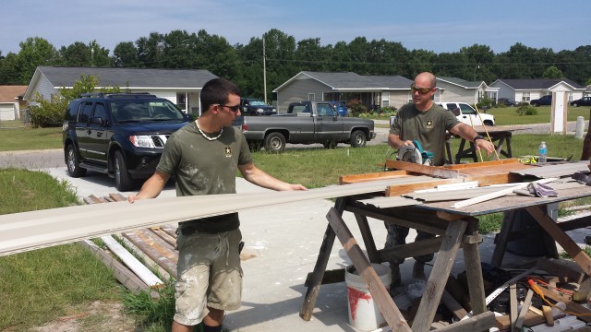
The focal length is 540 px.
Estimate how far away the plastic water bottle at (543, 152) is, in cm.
583.2
